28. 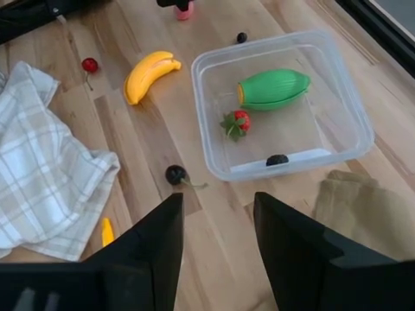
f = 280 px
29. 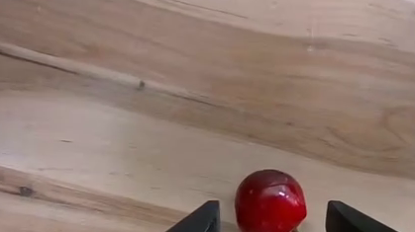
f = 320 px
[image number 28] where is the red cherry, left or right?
left
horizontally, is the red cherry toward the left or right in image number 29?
right
